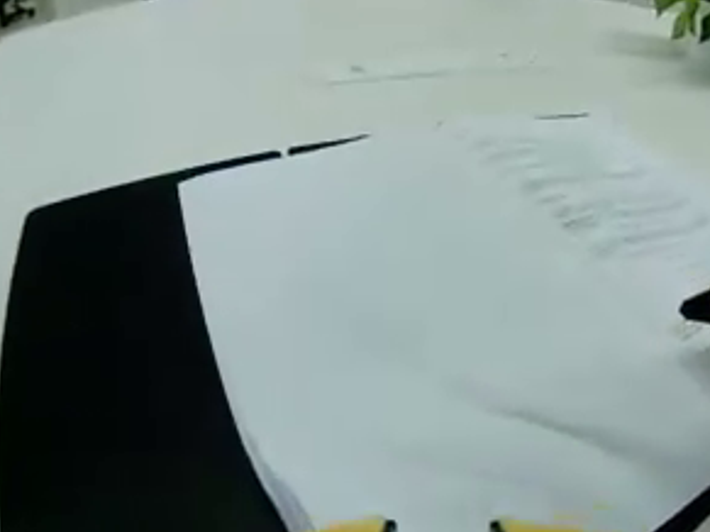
Out of point column 167, row 511 and point column 198, row 430, the one further from the camera is point column 198, row 430.
Of point column 559, row 84 and point column 498, row 425, the lower depth value goes to point column 498, row 425.
The depth of point column 398, row 262 is 26.0 centimeters.
From the look of it, point column 423, row 201 is 30.1 centimeters from the camera.
The vector from point column 547, row 103 to point column 398, row 262 has a length of 30.2 centimeters.
The distance between the lens and point column 547, row 103 is 46.0 centimeters.
